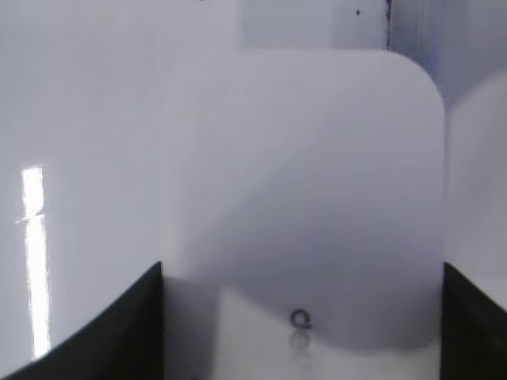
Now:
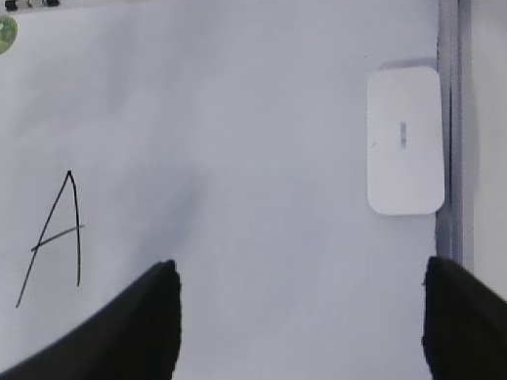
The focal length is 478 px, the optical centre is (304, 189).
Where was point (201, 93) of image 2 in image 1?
out of view
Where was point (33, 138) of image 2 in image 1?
out of view
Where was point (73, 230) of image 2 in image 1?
out of view
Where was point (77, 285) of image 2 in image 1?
out of view
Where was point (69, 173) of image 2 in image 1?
out of view
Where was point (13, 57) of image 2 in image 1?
out of view
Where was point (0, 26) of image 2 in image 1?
out of view
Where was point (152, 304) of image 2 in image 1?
on the gripper
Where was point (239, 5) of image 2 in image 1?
out of view
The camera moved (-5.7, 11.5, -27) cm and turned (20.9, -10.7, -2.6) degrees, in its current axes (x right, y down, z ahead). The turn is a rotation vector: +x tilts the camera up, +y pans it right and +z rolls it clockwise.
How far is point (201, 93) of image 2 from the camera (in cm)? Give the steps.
Same point in image 1: out of view, so can't triangulate
Depth ~ 50.5 cm
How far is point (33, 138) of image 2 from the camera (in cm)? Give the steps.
Same point in image 1: out of view, so can't triangulate
Depth ~ 54.9 cm
